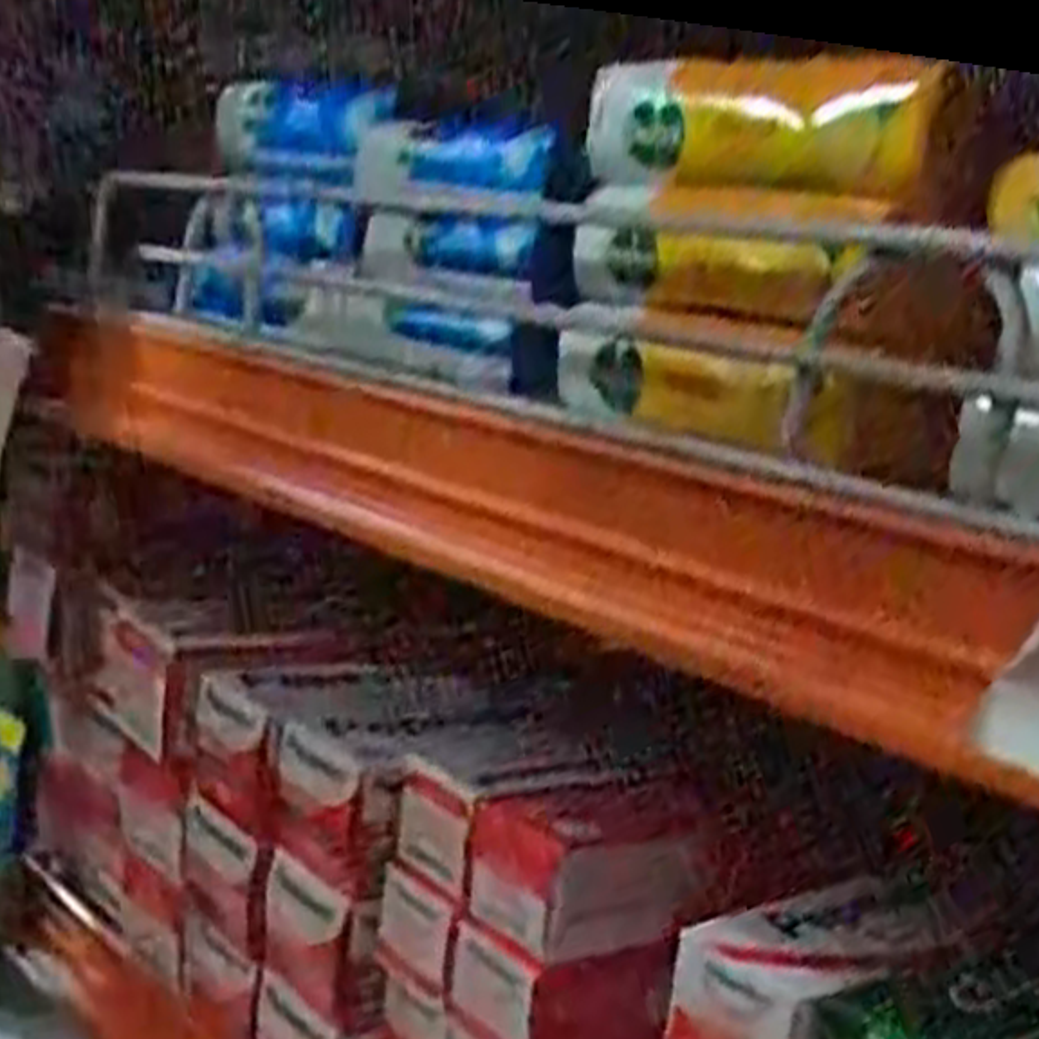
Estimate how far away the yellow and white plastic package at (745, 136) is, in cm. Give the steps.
Edge pixels: (589, 109), (932, 129)
True span: about 6.8 cm
Span in the image = sqrt((932 - 589)^2 + (129 - 109)^2) = 344 px
Focal length: about 1430 px
Distance = focal length * true span / span in the image = 1430 * 6.8 / 344 = 28.3 cm
